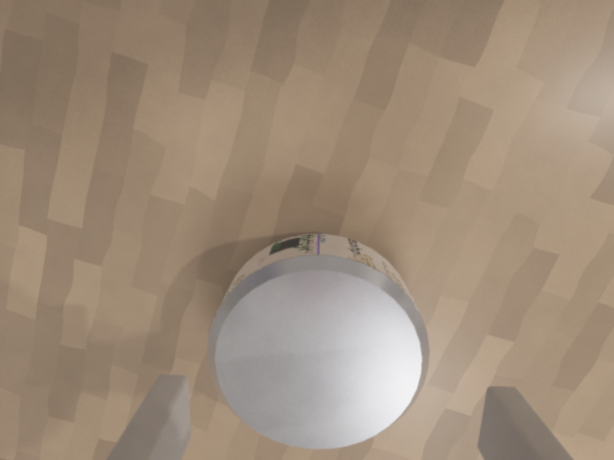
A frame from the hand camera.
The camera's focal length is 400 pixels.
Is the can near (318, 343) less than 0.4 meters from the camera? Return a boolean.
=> True
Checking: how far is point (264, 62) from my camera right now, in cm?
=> 15.2 centimeters
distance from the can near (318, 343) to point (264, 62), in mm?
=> 108 millimeters
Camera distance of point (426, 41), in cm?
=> 14.9 centimeters
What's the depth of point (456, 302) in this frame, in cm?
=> 17.8 centimeters
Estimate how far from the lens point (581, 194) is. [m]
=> 0.163 meters
